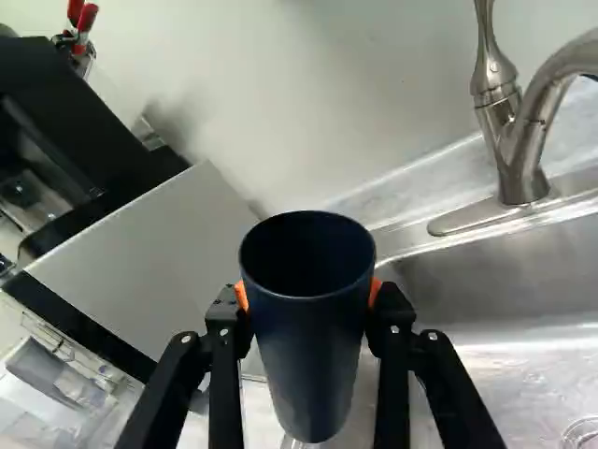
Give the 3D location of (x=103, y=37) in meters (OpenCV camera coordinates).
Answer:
(-0.451, -0.430, 0.471)

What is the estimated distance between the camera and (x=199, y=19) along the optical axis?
40.0cm

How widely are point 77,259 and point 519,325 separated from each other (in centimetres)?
66.1

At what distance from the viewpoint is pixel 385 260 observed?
0.403 m

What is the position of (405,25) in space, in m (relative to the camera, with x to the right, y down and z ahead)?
(0.146, -0.307, 0.324)

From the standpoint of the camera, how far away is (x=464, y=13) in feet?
0.974

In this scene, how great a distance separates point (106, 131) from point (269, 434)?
53.7cm

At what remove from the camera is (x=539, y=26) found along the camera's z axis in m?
0.279

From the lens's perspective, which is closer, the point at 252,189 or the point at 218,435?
the point at 218,435

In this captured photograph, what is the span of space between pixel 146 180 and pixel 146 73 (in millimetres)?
279

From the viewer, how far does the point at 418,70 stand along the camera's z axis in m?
0.351

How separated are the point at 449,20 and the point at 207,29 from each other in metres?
0.406

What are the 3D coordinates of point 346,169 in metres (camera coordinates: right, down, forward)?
(0.084, -0.137, 0.485)

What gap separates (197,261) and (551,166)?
61.2cm

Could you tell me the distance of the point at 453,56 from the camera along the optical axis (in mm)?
328

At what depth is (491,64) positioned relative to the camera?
9.49 inches

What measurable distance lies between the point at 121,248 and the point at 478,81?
1.707ft

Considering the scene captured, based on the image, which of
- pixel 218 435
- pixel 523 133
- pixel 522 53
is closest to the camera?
pixel 218 435

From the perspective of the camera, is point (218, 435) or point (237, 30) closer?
point (218, 435)

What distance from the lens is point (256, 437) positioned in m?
0.282

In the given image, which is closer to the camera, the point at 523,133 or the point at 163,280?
the point at 523,133

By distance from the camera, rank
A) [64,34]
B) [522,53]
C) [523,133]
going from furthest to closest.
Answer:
[64,34] > [522,53] > [523,133]

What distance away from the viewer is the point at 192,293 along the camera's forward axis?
0.392 meters
